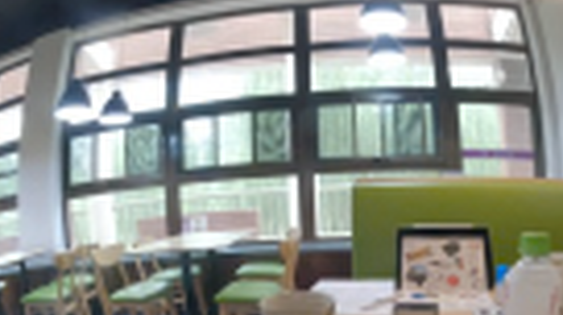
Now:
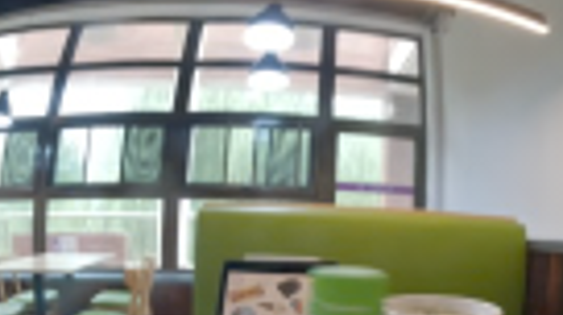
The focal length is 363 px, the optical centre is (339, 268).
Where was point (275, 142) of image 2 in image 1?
[399, 116]
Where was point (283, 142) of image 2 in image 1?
[404, 114]
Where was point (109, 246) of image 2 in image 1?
[241, 222]
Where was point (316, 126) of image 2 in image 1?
[435, 97]
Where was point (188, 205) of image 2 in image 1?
[319, 179]
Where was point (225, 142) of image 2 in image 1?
[352, 119]
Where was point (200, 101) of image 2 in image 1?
[316, 81]
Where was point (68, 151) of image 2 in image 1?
[193, 139]
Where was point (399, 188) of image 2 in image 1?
[519, 153]
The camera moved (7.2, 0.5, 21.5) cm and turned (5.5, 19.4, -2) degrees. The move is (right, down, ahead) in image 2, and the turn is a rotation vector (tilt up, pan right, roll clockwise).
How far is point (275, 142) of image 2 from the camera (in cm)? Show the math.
Match in image 1: (399, 116)
Lens distortion: too large to triangulate
Depth by eye ≈ 299.8 cm
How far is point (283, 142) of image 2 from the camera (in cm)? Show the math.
Match in image 1: (404, 114)
Lens distortion: too large to triangulate
Depth by eye ≈ 301.6 cm
